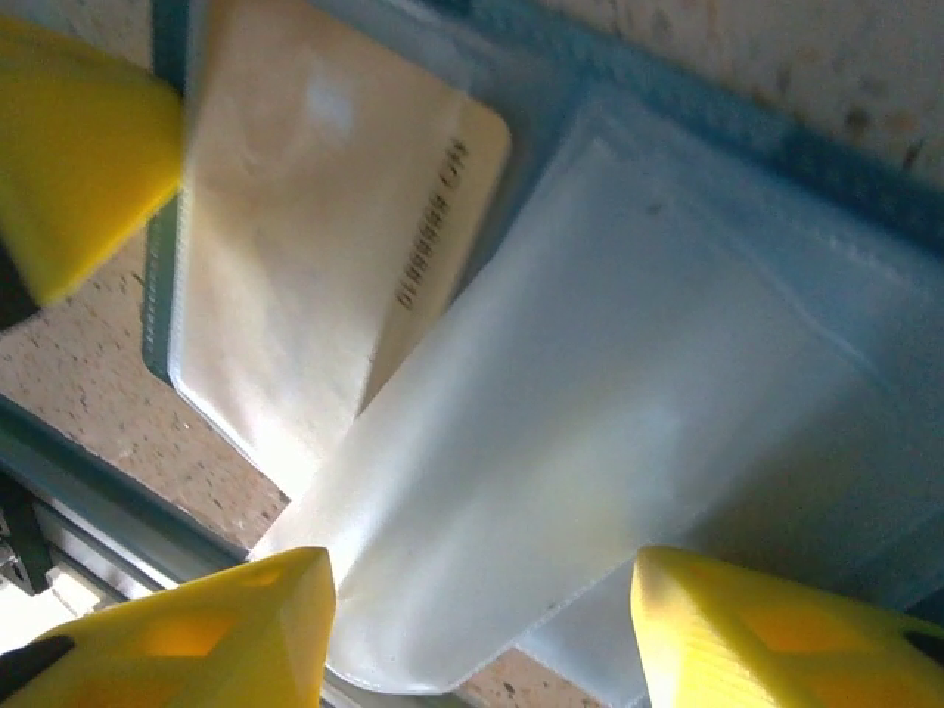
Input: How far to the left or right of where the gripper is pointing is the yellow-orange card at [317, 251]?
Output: 2.7 centimetres left.
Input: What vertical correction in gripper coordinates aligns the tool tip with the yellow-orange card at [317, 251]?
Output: 4.6 centimetres up.
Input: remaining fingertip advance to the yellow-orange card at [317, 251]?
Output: Roughly 2.4 centimetres.
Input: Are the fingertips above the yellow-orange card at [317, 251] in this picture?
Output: No.
